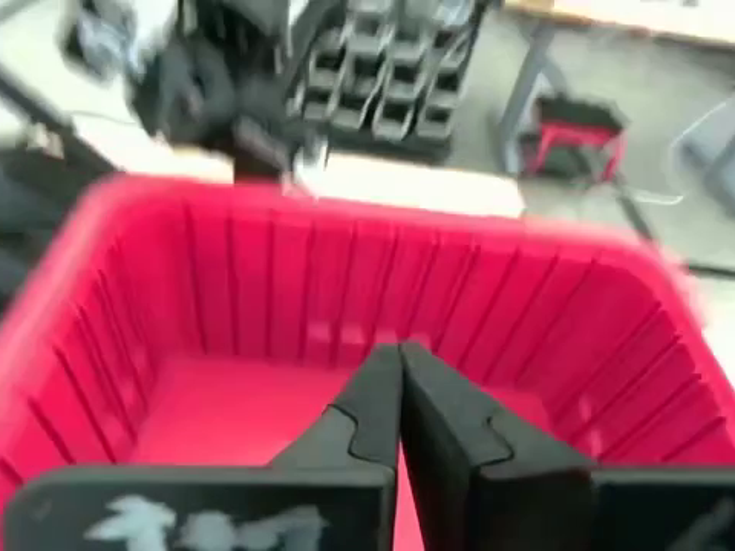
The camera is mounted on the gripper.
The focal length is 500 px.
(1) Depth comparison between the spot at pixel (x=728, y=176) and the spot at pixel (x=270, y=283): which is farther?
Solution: spot at pixel (x=728, y=176)
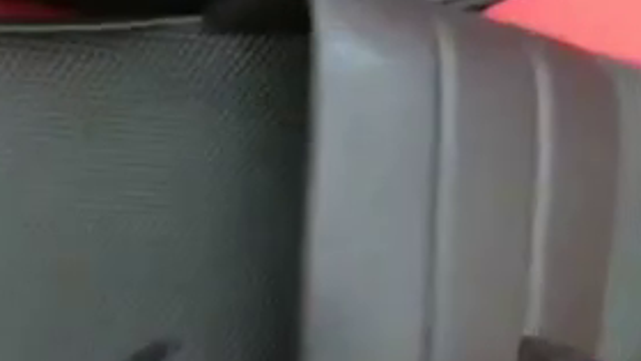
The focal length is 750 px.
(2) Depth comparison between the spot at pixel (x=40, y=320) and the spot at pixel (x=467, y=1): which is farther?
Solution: spot at pixel (x=467, y=1)
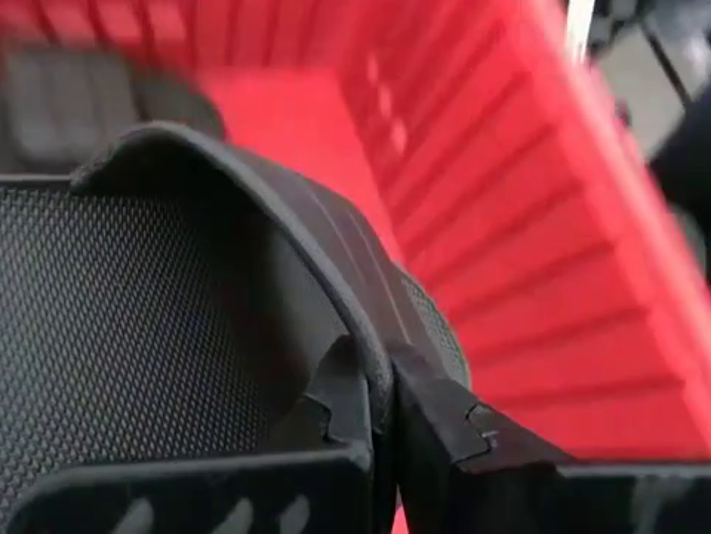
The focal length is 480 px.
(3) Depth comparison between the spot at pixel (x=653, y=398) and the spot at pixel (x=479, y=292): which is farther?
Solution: spot at pixel (x=479, y=292)
